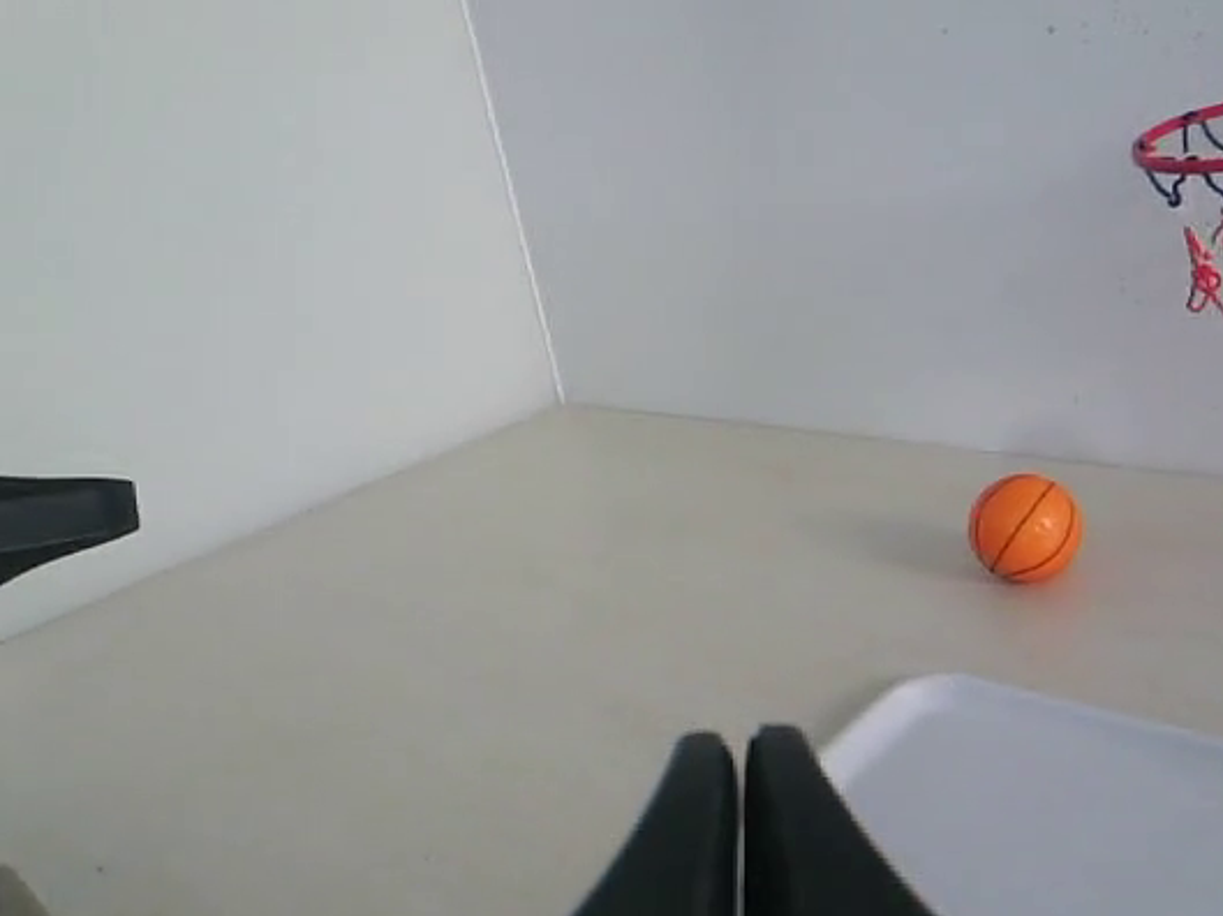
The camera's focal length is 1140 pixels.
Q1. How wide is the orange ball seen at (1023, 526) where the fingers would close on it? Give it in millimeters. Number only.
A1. 58

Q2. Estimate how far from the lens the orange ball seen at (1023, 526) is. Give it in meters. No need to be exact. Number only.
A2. 0.59

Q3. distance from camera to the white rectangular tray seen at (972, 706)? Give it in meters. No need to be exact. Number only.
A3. 0.53

